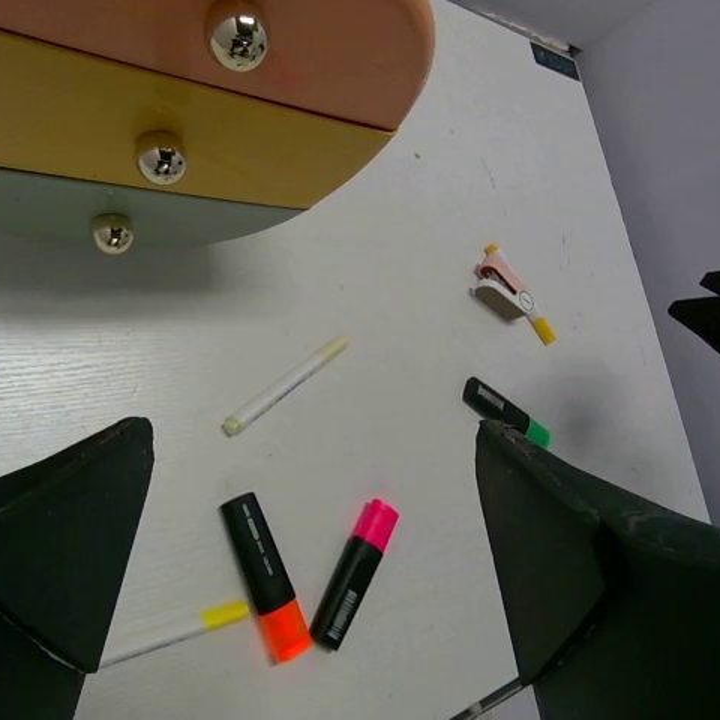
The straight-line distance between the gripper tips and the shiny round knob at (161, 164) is 0.16 m.
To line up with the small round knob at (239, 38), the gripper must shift left.
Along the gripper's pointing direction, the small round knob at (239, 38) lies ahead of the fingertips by 0.13 m.
